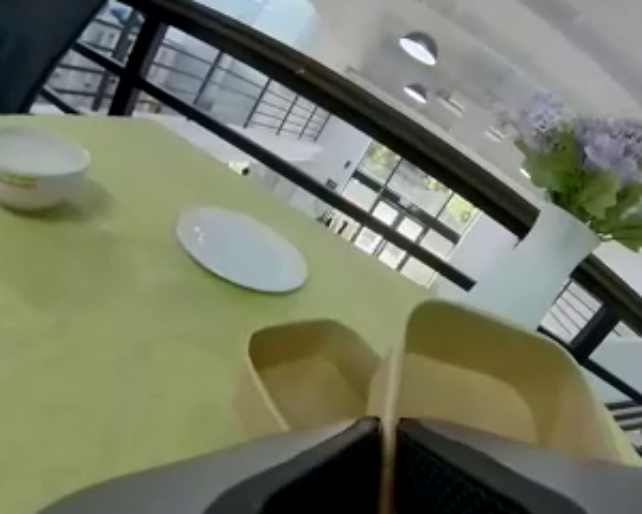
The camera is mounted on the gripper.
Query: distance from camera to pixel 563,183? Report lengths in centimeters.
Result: roughly 25.4 centimeters
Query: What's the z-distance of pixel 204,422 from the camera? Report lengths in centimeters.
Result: roughly 18.3 centimeters
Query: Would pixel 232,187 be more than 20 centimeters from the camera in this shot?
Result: yes
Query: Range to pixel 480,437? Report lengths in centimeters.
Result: roughly 8.4 centimeters
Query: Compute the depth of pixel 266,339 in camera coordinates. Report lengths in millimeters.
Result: roughly 219 millimeters
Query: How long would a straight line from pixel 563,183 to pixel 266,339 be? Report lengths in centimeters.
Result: roughly 30.3 centimeters
